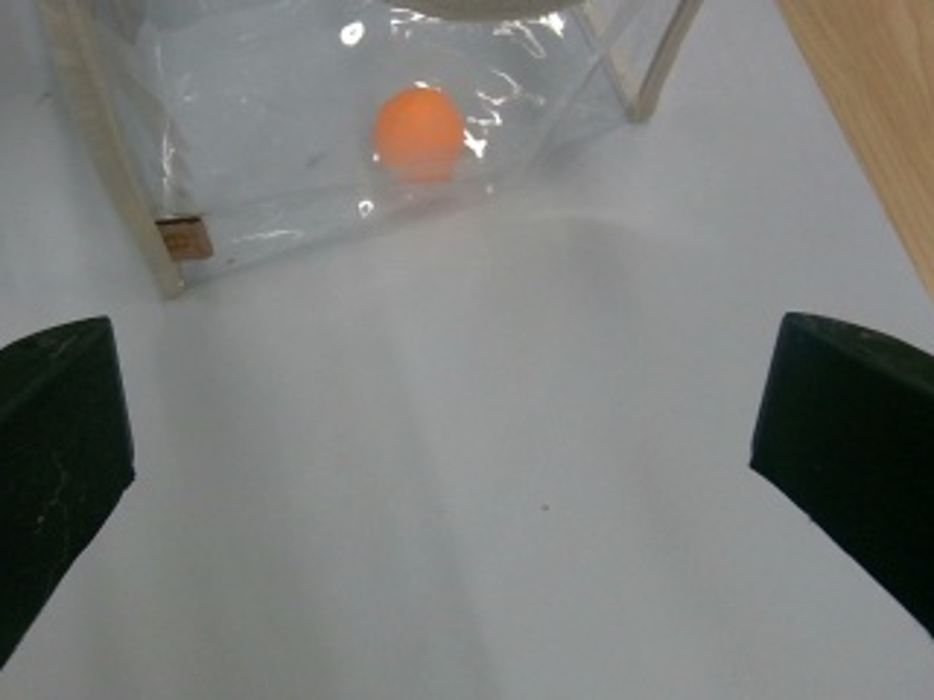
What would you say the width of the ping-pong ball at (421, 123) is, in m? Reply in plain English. To fit around the ping-pong ball at (421, 123), the fingers should spread 0.042 meters.
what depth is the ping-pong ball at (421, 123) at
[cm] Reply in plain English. The estimated depth of the ping-pong ball at (421, 123) from the camera is 30.5 centimeters.
